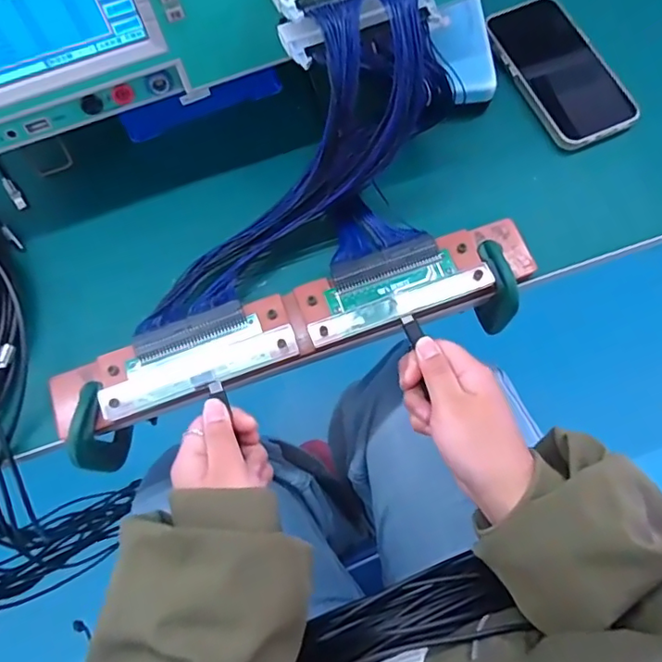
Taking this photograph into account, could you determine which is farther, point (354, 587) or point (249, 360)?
point (354, 587)

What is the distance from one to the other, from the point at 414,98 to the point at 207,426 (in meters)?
0.252

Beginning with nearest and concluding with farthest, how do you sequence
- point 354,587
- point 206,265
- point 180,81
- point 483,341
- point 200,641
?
point 200,641
point 180,81
point 206,265
point 354,587
point 483,341

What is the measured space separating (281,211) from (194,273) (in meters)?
0.080

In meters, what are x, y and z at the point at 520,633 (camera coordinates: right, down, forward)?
(0.118, 0.188, 0.356)

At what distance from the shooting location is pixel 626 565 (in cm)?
30.4

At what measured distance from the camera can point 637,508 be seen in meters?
0.327

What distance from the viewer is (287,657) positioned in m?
0.325

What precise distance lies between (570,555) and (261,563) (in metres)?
0.171

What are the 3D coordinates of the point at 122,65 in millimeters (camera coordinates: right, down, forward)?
(-135, -173, 342)

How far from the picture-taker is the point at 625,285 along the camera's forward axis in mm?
1843

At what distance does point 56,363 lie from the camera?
42.2 cm

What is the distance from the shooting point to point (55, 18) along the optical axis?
0.307 meters

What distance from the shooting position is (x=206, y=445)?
360 mm

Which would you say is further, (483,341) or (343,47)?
(483,341)

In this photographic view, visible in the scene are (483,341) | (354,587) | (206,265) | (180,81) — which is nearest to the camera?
(180,81)

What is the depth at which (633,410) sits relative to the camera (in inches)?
76.65

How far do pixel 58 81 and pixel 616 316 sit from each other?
6.357 ft

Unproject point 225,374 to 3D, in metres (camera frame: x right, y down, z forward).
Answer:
(-0.074, 0.030, 0.386)

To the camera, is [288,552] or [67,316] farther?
[67,316]

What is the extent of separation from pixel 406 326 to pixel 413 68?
6.79 inches

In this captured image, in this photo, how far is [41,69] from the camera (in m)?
0.328

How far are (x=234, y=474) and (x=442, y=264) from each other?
8.20 inches
